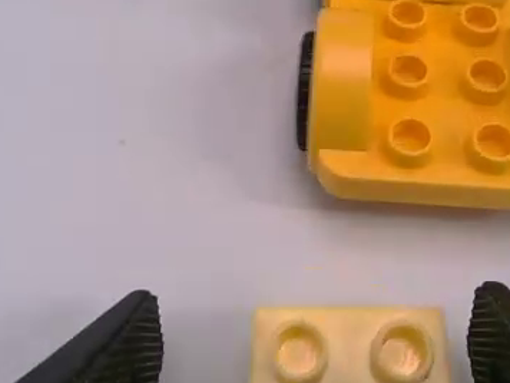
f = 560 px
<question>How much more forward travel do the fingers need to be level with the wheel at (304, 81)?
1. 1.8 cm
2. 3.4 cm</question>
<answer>2. 3.4 cm</answer>
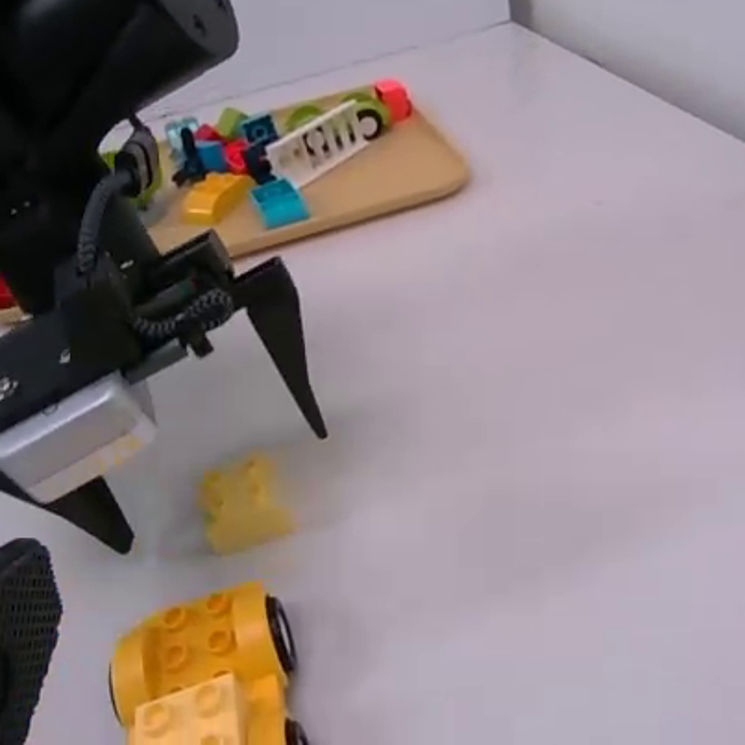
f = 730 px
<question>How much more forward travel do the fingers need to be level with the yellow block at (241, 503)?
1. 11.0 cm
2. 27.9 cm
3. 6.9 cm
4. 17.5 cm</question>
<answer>4. 17.5 cm</answer>
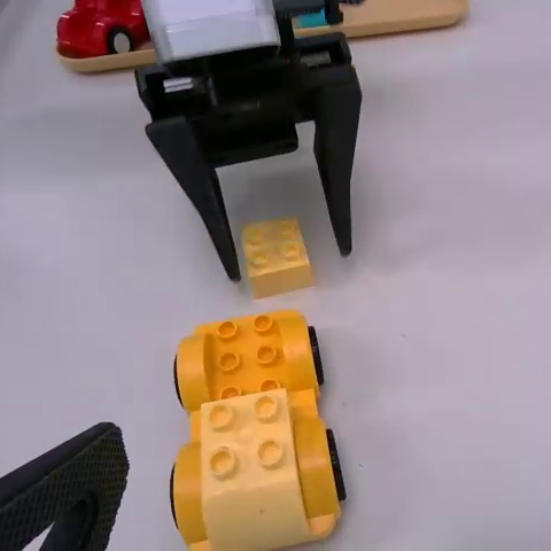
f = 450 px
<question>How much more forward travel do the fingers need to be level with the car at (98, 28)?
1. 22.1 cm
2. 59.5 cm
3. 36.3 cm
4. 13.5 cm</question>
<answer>3. 36.3 cm</answer>
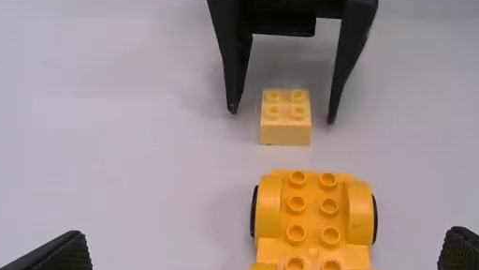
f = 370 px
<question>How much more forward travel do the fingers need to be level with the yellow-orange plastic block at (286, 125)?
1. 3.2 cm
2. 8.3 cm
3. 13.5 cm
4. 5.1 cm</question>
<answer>3. 13.5 cm</answer>
